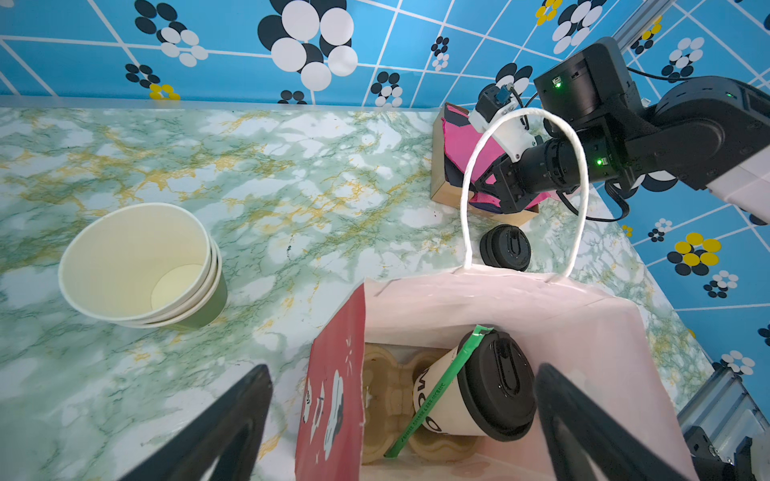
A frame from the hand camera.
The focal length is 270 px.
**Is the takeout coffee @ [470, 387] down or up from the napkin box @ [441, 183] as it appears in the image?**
down

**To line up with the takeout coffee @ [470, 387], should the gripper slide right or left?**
right

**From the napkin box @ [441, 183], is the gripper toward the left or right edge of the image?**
left

